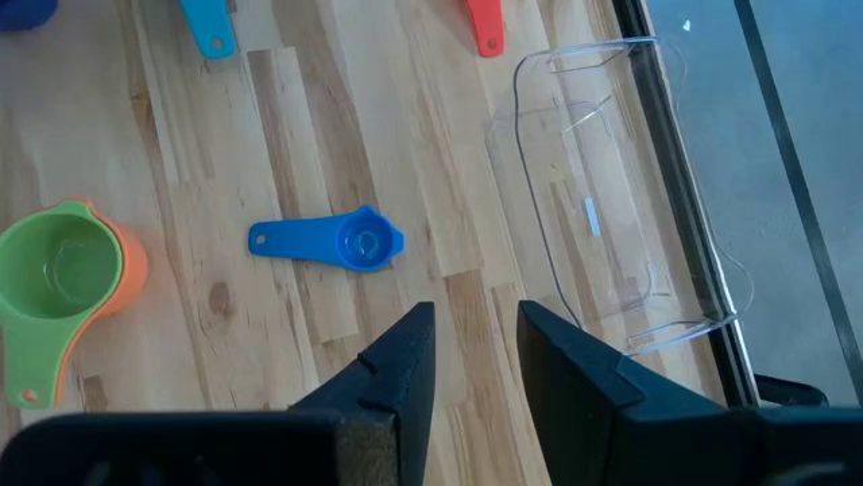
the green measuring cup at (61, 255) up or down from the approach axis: down
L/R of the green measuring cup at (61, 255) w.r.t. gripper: left
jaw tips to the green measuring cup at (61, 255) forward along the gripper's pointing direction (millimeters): 222
